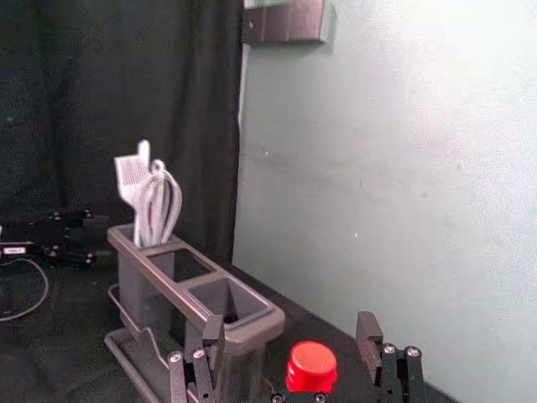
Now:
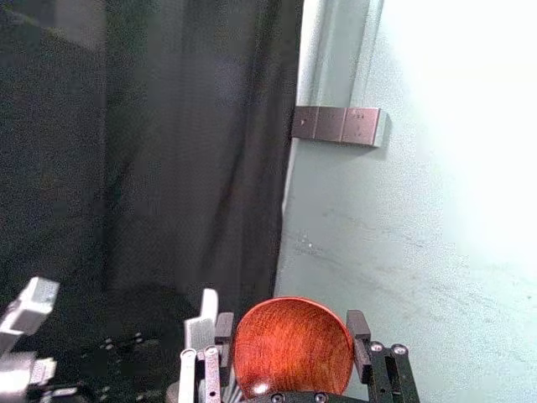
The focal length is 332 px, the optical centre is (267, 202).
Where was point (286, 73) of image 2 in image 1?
out of view
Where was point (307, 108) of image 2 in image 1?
[255, 10]
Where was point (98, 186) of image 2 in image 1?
[40, 94]
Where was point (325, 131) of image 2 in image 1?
[274, 31]
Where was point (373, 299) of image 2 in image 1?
[327, 194]
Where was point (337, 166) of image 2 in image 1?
[288, 69]
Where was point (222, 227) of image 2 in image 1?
[180, 142]
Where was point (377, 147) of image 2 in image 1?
[324, 42]
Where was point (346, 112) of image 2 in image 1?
[291, 7]
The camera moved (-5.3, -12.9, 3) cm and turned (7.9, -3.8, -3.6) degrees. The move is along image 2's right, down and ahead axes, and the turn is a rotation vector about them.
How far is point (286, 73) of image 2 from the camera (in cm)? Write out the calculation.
Same point in image 1: out of view, so can't triangulate
Depth by eye ≈ 91.0 cm
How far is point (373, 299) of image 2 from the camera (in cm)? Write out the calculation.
Same point in image 1: (327, 194)
Lens distortion: small
Without the rotation = (327, 194) rotated by (-7.9, 3.8, 3.6) degrees = (350, 245)
Shift in y = 245 − 299 = -54 px
Pixels from centre = 245 − 202 = 43 px
Depth = (focal length × move down − pixels from centre × move ahead) ÷ shift = (332 × (-12.9) − 43 × 3) ÷ (-54) = (-4282.8 − 129) ÷ (-54) = -4411.8 ÷ (-54) = 81.7 cm
